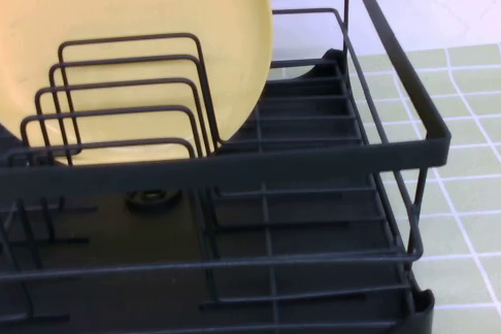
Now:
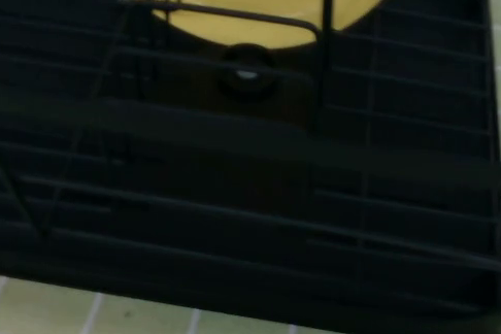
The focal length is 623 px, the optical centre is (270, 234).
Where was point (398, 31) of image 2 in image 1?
[279, 134]
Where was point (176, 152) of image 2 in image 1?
[89, 264]
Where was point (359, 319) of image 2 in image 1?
out of view
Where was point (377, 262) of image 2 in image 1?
[297, 313]
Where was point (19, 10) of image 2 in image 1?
out of view
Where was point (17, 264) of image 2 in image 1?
out of view
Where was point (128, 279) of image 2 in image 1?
out of view
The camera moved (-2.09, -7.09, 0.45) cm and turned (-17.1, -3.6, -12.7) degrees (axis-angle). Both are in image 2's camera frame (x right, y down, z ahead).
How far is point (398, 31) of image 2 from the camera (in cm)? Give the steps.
In image 1: (279, 134)
Lens distortion: small
Without the rotation = (279, 134) rotated by (17.1, 3.6, 12.7) degrees = (367, -62)
Parallax in y = -62 - 31 = -93 px
Pixels from centre = -62 - 234 = -296 px
Depth = (focal length · move down - pixels from centre · move ahead) / parallax = (623 · (-7.09) - (-296) · 0.45) / (-93) = (-4417.07 - (-133.2)) / (-93) = -4283.87 / (-93) = 46.1 cm
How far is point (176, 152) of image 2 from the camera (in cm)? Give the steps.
In image 1: (89, 264)
Lens distortion: small
Without the rotation = (89, 264) rotated by (17.1, 3.6, 12.7) degrees = (143, 39)
Parallax in y = 39 - 152 = -113 px
Pixels from centre = 39 - 234 = -195 px
Depth = (focal length · move down - pixels from centre · move ahead) / parallax = (623 · (-7.09) - (-195) · 0.45) / (-113) = (-4417.07 - (-87.75)) / (-113) = -4329.32 / (-113) = 38.3 cm
